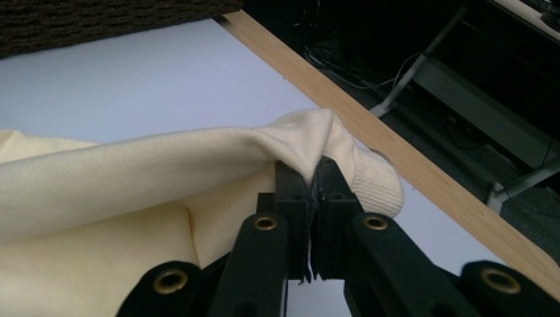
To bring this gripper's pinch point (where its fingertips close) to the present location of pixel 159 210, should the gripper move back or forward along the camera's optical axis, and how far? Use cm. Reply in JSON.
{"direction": "forward", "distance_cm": 7.3}

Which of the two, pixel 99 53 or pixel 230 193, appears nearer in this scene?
pixel 230 193

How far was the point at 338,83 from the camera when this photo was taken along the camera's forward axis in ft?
5.566

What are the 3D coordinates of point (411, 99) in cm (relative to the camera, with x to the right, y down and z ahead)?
(84.9, -37.9, 184.1)

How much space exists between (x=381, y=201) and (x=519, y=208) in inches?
74.89

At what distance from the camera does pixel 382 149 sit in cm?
36.9

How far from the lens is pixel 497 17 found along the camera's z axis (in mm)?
791

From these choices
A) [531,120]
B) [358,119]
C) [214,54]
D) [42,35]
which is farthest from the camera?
[531,120]

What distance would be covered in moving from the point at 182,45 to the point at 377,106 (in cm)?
148.3

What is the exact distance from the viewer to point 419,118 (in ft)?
5.824

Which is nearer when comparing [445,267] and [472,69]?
[445,267]

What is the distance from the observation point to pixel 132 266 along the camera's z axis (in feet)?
0.559

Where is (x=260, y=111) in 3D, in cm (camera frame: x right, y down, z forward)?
(-2.0, -5.0, 30.7)

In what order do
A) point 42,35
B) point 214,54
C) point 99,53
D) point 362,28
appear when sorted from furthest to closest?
point 362,28
point 214,54
point 99,53
point 42,35

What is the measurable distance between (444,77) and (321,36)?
82.7cm

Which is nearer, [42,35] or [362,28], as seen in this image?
[42,35]

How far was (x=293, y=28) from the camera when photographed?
1.577 m

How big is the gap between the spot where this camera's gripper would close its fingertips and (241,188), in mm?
42

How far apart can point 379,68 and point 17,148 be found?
5.723ft

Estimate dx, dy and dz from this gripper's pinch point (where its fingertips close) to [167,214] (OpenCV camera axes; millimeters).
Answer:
(-82, 30, 74)

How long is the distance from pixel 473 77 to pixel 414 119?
40.2 centimetres

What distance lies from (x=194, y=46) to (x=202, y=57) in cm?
2.0

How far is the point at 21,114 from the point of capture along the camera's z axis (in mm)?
214

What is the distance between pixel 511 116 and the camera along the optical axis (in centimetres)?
134.0

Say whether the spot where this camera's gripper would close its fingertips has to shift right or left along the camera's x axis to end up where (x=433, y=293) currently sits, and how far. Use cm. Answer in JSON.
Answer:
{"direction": "right", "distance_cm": 1.7}

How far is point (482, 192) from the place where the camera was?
5.011 ft

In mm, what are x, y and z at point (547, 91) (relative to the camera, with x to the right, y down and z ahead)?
(1205, -300, 1284)
